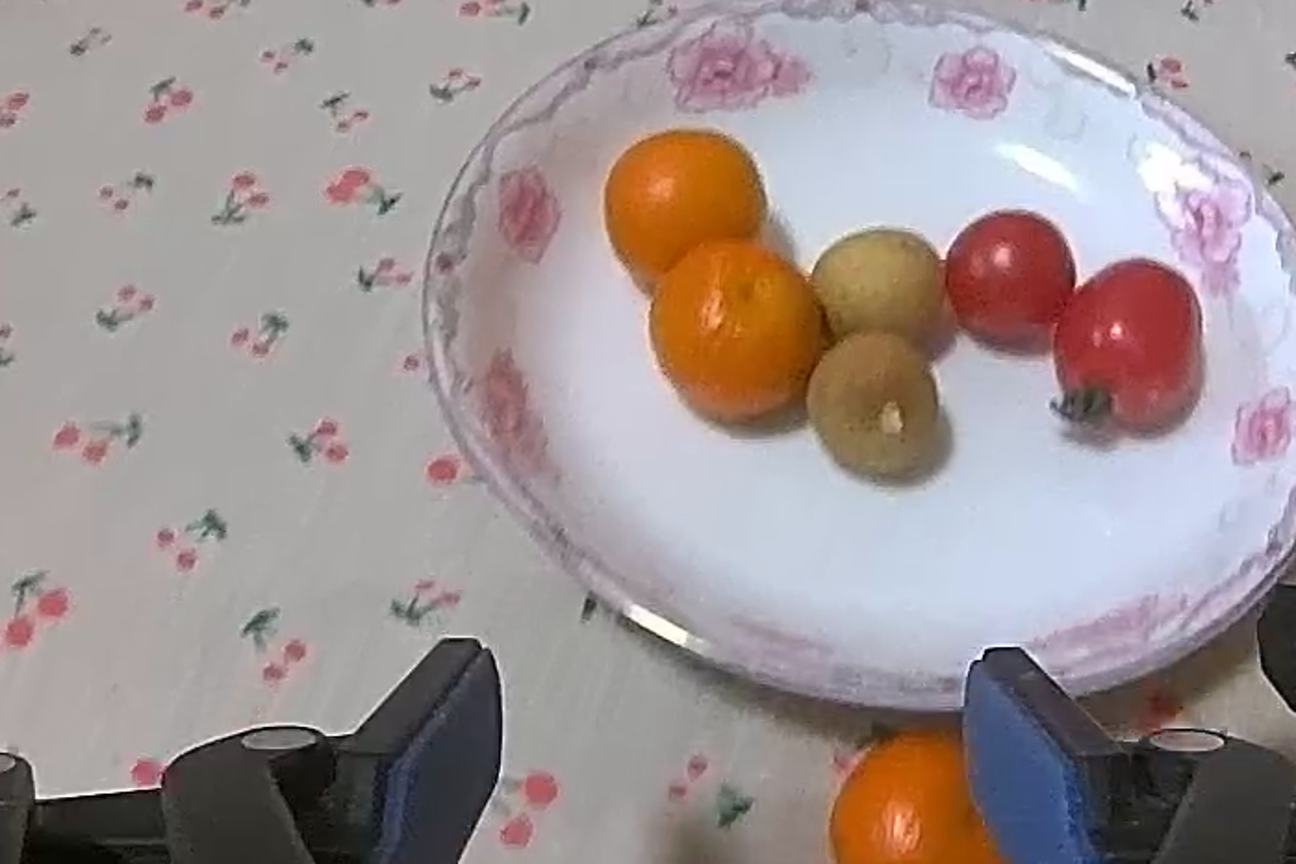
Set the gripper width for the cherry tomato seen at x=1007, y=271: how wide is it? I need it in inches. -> about 1.0 inches
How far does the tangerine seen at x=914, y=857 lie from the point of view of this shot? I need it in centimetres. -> about 21.0 centimetres
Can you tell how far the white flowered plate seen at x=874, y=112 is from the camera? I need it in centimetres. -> about 33.2 centimetres
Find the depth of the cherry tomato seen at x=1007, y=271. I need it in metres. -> about 0.284 metres
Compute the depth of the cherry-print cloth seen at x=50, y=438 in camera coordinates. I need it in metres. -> about 0.267 metres
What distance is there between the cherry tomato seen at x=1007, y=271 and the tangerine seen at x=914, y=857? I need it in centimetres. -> about 12.6 centimetres
